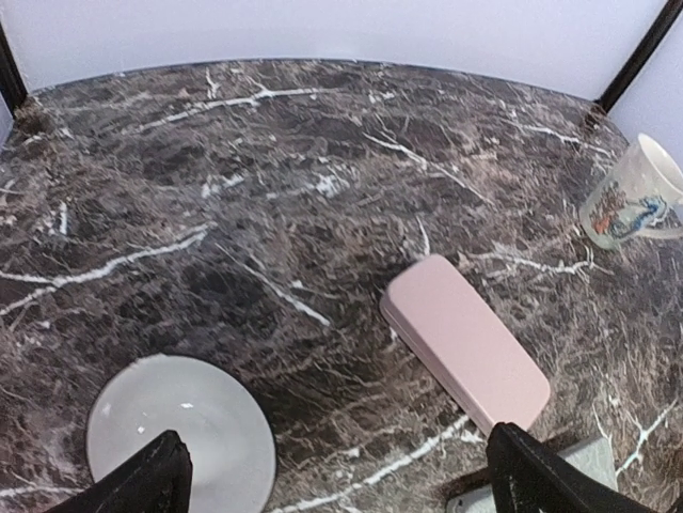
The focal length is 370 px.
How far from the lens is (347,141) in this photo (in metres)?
0.395

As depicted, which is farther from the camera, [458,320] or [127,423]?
[458,320]

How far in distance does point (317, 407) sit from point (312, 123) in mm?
303

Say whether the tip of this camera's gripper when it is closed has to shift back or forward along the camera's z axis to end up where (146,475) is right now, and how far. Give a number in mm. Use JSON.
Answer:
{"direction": "back", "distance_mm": 25}

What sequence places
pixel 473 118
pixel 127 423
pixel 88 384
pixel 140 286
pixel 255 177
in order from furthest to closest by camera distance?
pixel 473 118 → pixel 255 177 → pixel 140 286 → pixel 88 384 → pixel 127 423

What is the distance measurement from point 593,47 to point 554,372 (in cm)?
68.3

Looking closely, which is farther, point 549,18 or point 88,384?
point 549,18

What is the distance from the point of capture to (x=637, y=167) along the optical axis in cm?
30.1

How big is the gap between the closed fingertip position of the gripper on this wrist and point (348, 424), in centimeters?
17.1

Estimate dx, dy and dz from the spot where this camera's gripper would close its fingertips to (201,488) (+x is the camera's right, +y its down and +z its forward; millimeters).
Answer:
(-73, 70, 69)

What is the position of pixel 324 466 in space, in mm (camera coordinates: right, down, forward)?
(-5, 147, 232)

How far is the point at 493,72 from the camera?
57.9 centimetres

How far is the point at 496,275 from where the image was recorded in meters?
0.340

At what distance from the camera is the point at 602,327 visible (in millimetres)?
332

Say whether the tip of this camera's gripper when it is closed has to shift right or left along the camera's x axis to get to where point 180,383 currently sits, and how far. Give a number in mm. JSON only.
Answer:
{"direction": "left", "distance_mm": 88}

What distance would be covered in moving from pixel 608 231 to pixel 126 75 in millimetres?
666

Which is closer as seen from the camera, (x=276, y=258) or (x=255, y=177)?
(x=276, y=258)

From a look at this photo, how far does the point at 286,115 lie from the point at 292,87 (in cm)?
6.2

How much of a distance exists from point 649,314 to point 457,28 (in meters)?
0.514

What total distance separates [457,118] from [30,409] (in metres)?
0.578

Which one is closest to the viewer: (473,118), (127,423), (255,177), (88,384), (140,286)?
(127,423)

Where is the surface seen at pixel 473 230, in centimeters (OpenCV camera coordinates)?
(14.7, -2.9, 36.3)

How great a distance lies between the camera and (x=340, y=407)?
0.255 metres

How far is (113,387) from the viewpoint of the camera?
17.6 centimetres

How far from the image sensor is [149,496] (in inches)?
2.64

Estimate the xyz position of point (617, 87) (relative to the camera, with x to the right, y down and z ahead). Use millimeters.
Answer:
(683, -409, 626)

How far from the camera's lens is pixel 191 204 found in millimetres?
321
